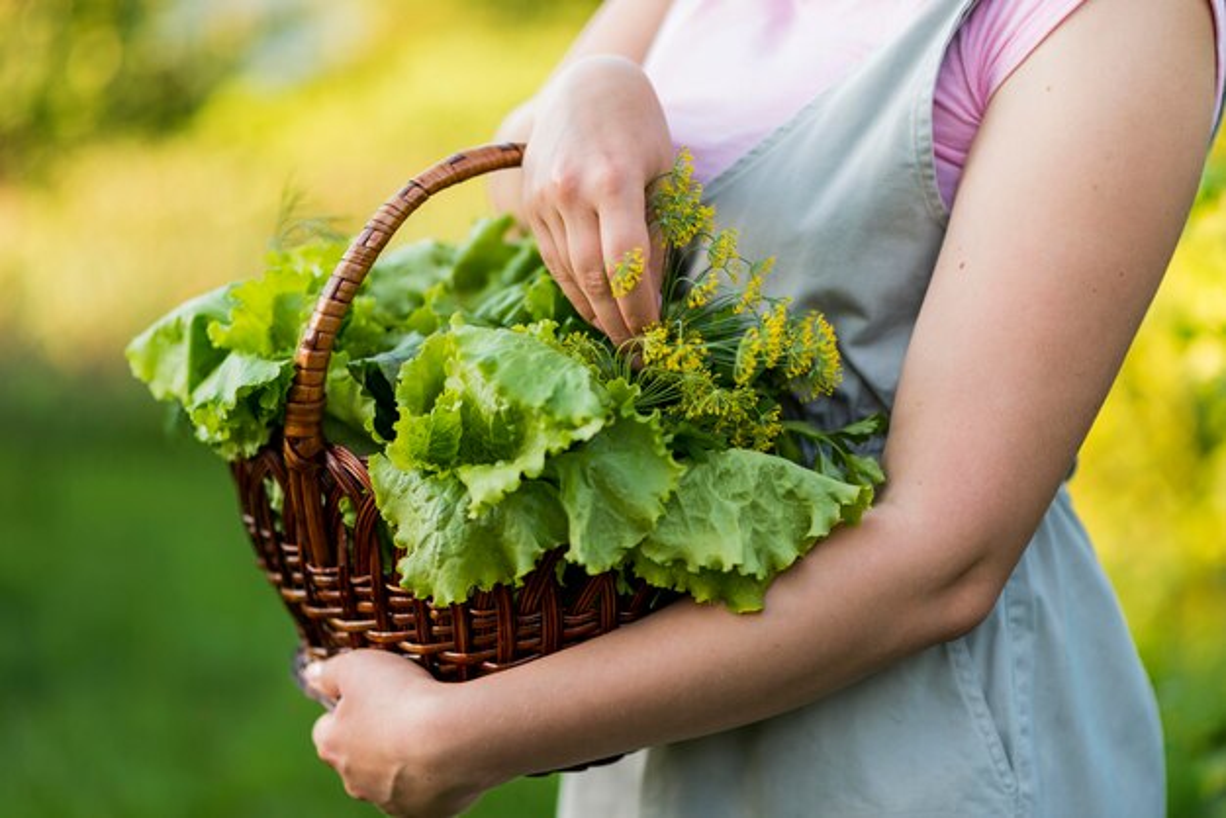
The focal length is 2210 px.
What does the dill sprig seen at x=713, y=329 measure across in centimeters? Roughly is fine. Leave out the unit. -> 9
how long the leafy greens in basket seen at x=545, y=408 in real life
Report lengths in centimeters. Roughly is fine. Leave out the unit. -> 35
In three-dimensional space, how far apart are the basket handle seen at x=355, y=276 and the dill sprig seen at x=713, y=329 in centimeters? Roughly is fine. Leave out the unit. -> 17
